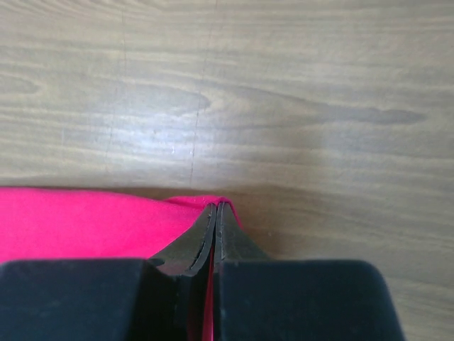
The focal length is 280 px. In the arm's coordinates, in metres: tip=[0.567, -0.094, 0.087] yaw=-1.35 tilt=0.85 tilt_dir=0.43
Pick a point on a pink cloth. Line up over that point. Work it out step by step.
Pink cloth: at (45, 224)
Spot straight below the gripper: (239, 196)
Error right in the image ≈ -0.167 m
Error up in the image ≈ -0.026 m
Image right, in the arm's axes = (cos(yaw), sin(yaw)) = (cos(-1.35), sin(-1.35)) = (0.219, -0.976)
Image up, in the arm's axes = (-sin(yaw), cos(yaw)) = (0.976, 0.219)
Move = error right × image right + error up × image up = -0.167 × (0.219, -0.976) + (-0.026) × (0.976, 0.219) = (-0.062, 0.157) m
New position = tip + move = (0.567, -0.094) + (-0.062, 0.157) = (0.505, 0.063) m
Distance to move = √((-0.062)² + 0.157²) = 0.169 m
Lined up already (within 0.02 m)? 0.169 ≥ 0.02, so no
